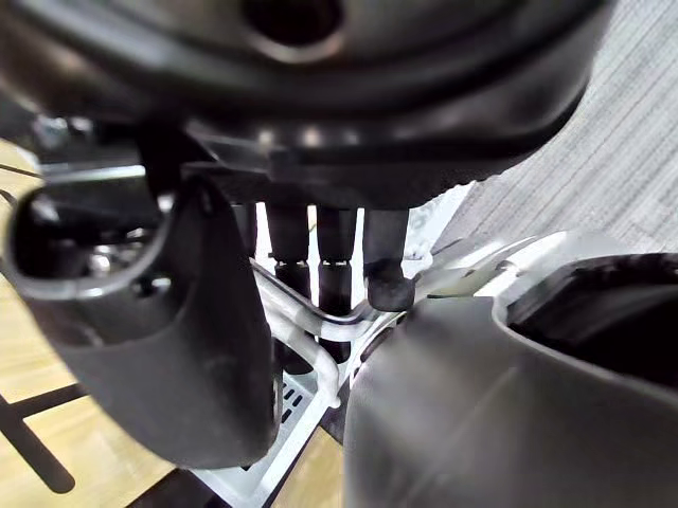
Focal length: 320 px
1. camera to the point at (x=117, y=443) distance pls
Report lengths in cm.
Around 24.6 cm
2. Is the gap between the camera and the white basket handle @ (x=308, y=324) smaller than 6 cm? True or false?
False
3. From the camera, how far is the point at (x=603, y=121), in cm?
Around 57.4 cm
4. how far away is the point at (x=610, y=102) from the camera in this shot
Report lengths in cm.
Around 57.0 cm
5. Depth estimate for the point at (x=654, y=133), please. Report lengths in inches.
Around 21.9 in
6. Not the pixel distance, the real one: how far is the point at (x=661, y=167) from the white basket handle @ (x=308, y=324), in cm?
Around 74.3 cm
